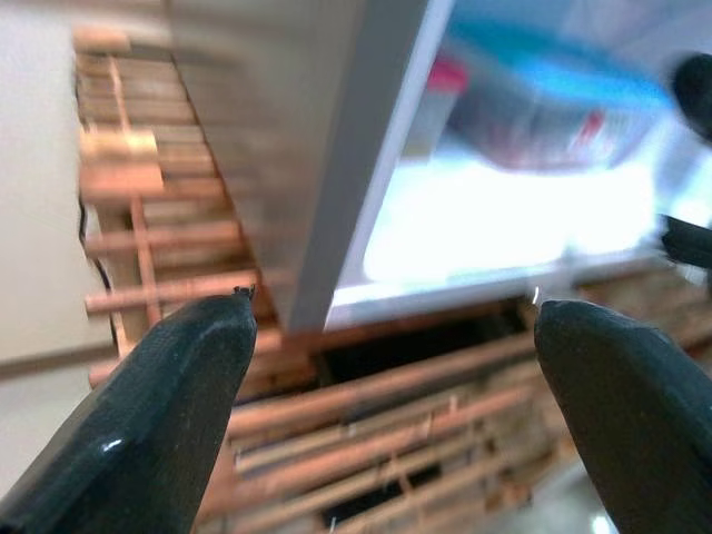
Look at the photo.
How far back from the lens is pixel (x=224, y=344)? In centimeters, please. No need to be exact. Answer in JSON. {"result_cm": 8}
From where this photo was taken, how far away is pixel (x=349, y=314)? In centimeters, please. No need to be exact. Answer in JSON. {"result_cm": 23}
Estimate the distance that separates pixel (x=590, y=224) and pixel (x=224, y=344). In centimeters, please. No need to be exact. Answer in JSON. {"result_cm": 32}
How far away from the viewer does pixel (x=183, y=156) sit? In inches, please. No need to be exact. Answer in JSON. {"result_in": 12}
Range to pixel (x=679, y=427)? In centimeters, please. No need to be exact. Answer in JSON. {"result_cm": 6}
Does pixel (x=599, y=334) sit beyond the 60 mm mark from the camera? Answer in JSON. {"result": true}
